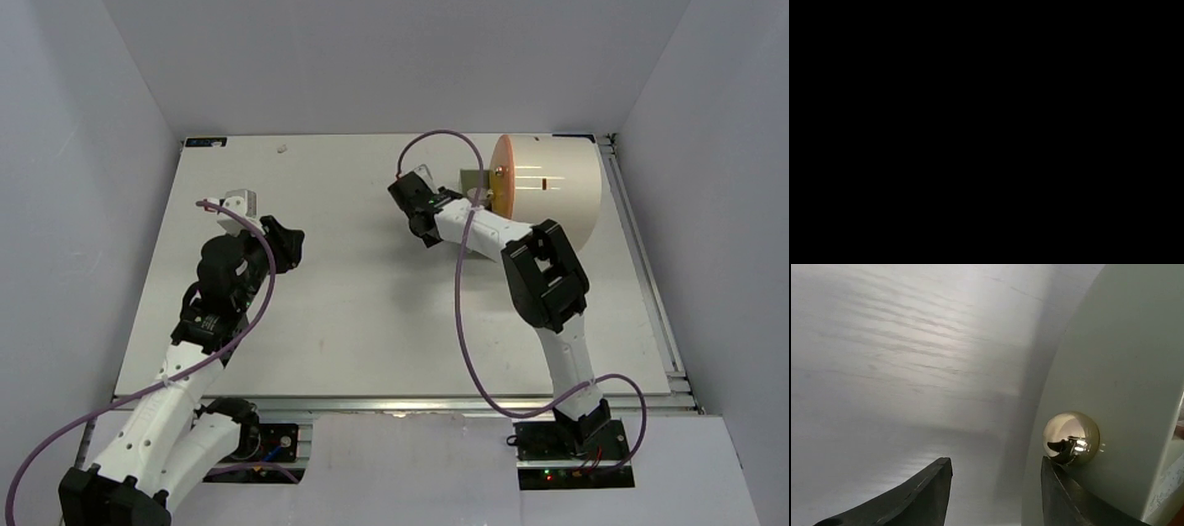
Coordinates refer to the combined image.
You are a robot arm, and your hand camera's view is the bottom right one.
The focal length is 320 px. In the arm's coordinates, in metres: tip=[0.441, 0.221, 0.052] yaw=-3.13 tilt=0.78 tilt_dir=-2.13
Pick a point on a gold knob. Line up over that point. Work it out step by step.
Gold knob: pixel (1072, 439)
Going straight down, the gripper lands at: (970, 448)
Error right in the picture: about 0.014 m
Error up in the picture: about 0.021 m
Picture right, in the arm's axes = (cos(yaw), sin(yaw)) = (cos(-3.13), sin(-3.13)) = (-1.000, -0.012)
Picture up, in the arm's axes = (-sin(yaw), cos(yaw)) = (0.012, -1.000)
Move = error right * picture right + error up * picture up = 0.014 * (-1.000, -0.012) + 0.021 * (0.012, -1.000) = (-0.014, -0.021) m
New position = tip + move = (0.441, 0.221) + (-0.014, -0.021) = (0.427, 0.200) m
Distance to move = sqrt((-0.014)^2 + (-0.021)^2) = 0.025 m
Already lined up (within 0.02 m)? 0.025 >= 0.02, so no
